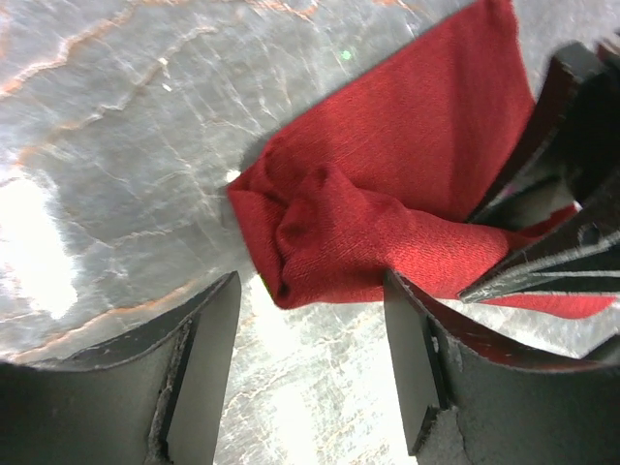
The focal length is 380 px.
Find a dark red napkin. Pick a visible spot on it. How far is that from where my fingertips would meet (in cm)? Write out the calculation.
Where the fingertips would meet: at (311, 281), depth ~ 14.9 cm
Dark red napkin: at (371, 202), depth ~ 15.8 cm
Forward = object depth - fingertip depth = 15.8 - 14.9 = 0.9 cm
Right of the fingertips ~ 2.5 cm
Down from the fingertips ~ -3.1 cm
Distance = sqrt(forward**2 + right**2 + down**2) = sqrt(0.9**2 + 2.5**2 + (-3.1)**2) = 4.1 cm
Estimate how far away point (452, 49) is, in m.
0.212
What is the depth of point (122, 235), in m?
0.148
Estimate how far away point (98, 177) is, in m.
0.141
